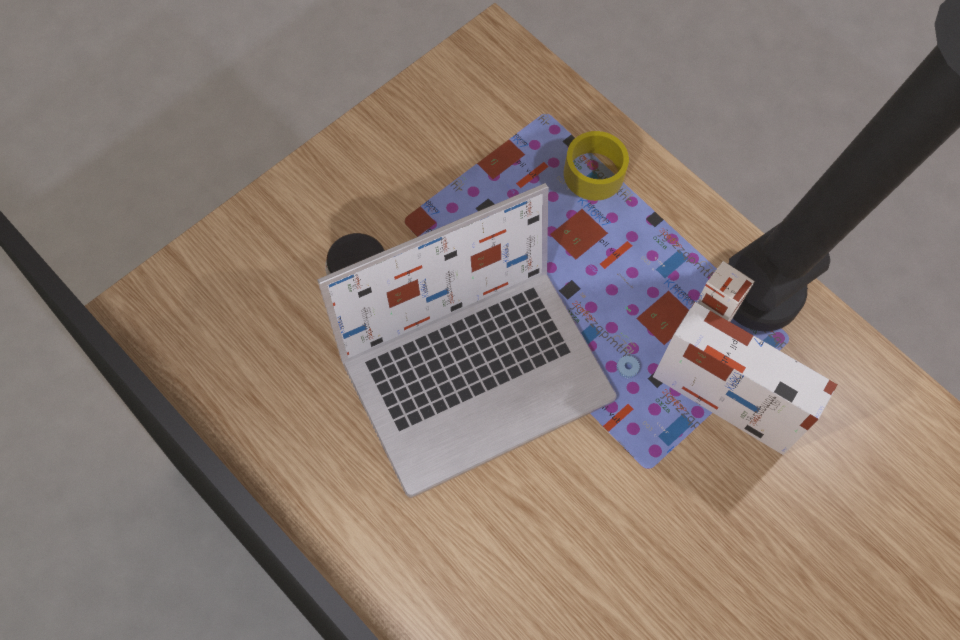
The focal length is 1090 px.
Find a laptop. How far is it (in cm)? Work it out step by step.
Location: (463, 343)
Edge pixels: (427, 233), (517, 447)
Apparent size = √((517 − 427)² + (447 − 233)²) = 232 px
Real size ≈ 31.6 cm
Distance from the camera = focal length × real size ÷ apparent size = 1090 × 31.6 ÷ 232 = 148.5 cm
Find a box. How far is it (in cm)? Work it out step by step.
Location: (743, 379)
Edge pixels: (672, 339), (815, 422)
Apparent size = √((815 − 672)² + (422 − 339)²) = 165 px
Real size ≈ 20.2 cm
Distance from the camera = focal length × real size ÷ apparent size = 1090 × 20.2 ÷ 165 = 133.4 cm
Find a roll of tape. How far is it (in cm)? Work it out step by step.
Location: (601, 147)
Edge pixels: (587, 199), (604, 132)
Apparent size = √((604 − 587)² + (199 − 132)²) = 69 px
Real size ≈ 10.5 cm
Distance from the camera = focal length × real size ÷ apparent size = 1090 × 10.5 ÷ 69 = 165.9 cm
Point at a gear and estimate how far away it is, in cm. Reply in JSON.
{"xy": [625, 371], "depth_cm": 151.3}
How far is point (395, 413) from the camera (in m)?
1.47
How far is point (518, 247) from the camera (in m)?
1.48
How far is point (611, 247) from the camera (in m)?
1.60
